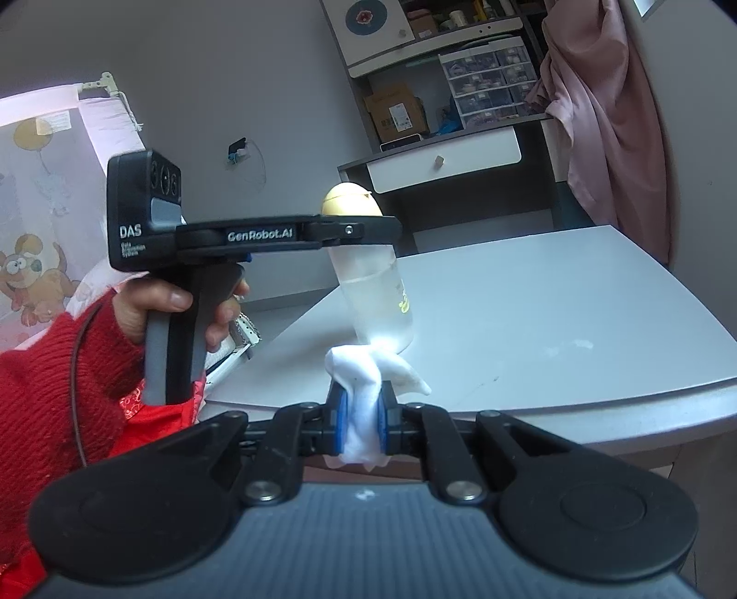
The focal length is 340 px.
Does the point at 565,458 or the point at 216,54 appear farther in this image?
the point at 216,54

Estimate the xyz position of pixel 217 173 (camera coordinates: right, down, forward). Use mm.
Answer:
(-1017, -939, 2125)

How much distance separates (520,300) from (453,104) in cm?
138.2

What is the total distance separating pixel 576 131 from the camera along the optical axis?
803mm

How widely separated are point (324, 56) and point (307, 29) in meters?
0.235

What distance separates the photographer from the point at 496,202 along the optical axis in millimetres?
1549

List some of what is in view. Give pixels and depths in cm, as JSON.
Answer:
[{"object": "folded white cloth", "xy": [364, 383], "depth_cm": 12.1}]

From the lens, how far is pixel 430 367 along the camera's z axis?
22.9cm

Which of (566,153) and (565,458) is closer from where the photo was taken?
(565,458)

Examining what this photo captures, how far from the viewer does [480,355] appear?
223 millimetres

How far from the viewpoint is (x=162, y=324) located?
19.9 centimetres

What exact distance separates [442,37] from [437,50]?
0.081 metres

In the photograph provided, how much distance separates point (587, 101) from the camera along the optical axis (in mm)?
763

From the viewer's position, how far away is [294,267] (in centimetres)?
225.6

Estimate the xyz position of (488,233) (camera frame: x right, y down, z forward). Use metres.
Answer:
(0.641, -0.377, 1.642)

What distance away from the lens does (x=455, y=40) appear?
1107mm

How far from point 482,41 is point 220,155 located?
179.3cm
